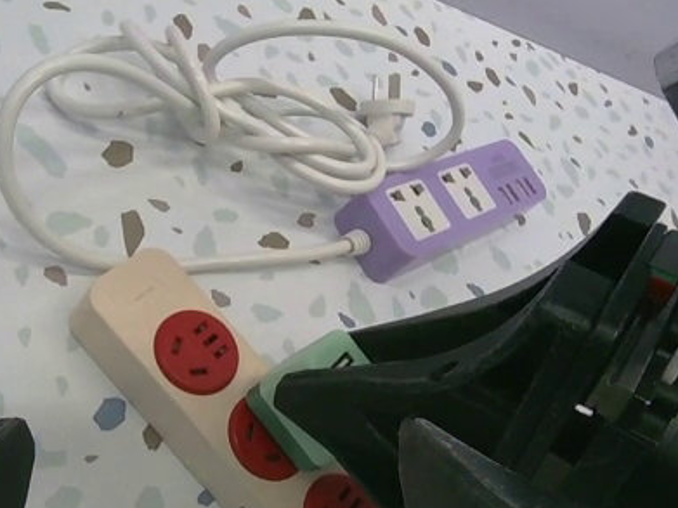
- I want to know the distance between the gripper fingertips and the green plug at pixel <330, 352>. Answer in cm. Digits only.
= 9.9
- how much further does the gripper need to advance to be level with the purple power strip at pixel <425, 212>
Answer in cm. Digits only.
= 21.7
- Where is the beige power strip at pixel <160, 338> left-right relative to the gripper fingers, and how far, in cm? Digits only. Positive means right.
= -2.7
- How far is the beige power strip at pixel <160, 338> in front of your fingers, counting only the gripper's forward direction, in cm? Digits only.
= 9.3
